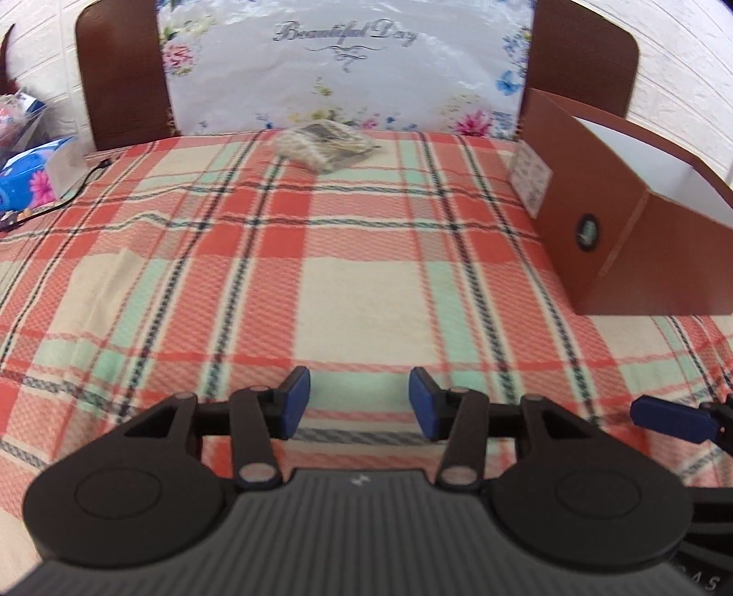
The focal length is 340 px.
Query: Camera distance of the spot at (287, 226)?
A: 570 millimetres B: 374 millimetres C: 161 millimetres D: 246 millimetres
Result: D
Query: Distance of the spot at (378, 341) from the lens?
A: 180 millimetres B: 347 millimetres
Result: A
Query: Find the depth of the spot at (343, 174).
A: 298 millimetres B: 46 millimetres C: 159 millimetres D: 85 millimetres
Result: A
